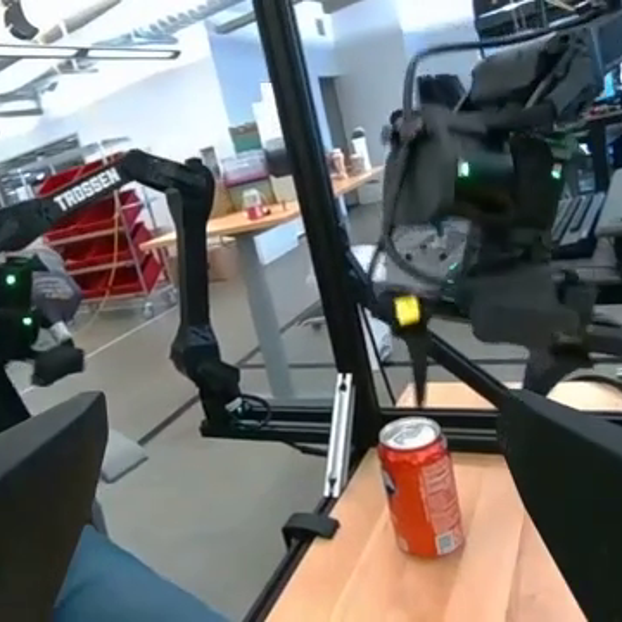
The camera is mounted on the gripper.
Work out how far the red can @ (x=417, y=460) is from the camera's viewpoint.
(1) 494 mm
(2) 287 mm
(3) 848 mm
1

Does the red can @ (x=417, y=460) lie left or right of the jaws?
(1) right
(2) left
1

